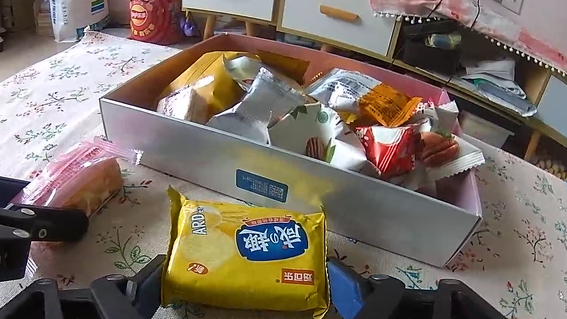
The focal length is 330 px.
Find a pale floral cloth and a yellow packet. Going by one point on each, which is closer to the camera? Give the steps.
Pale floral cloth: at (36, 106), depth ≈ 28.2 cm
Yellow packet: at (232, 256), depth ≈ 12.7 cm
Depths: 12.7 < 28.2
Answer: yellow packet
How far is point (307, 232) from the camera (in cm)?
13.6
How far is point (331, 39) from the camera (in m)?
0.945
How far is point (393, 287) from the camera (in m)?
0.086
